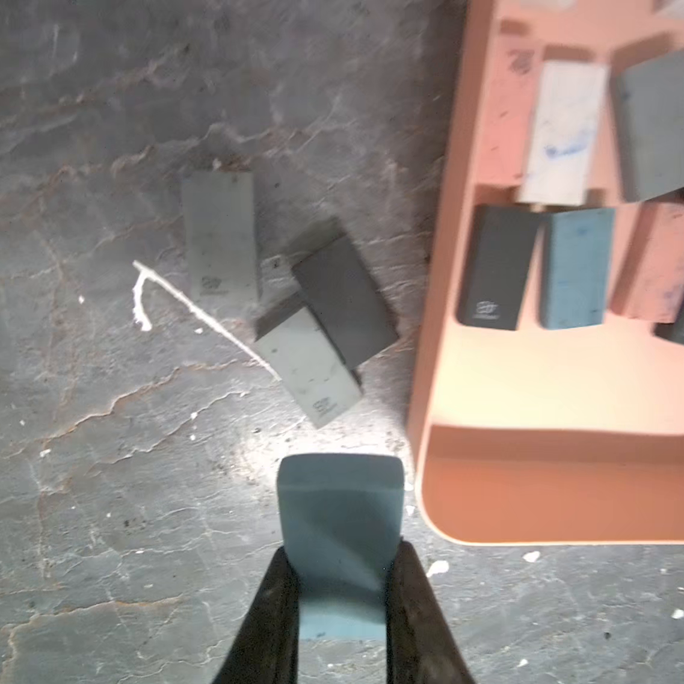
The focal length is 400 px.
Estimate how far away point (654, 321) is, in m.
0.18
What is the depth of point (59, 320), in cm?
15.4
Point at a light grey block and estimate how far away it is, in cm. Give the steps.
Pixel: (216, 194)
Endpoints: (186, 240), (254, 235)
Apparent size = √((254 - 186)² + (240 - 235)²) = 68 px
Actual size ≈ 2.4 cm
Distance from the camera = focal length · actual size / apparent size = 400 · 2.4 / 68 = 14.1 cm
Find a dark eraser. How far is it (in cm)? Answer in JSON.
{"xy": [500, 251], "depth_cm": 15.5}
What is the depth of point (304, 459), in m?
0.08
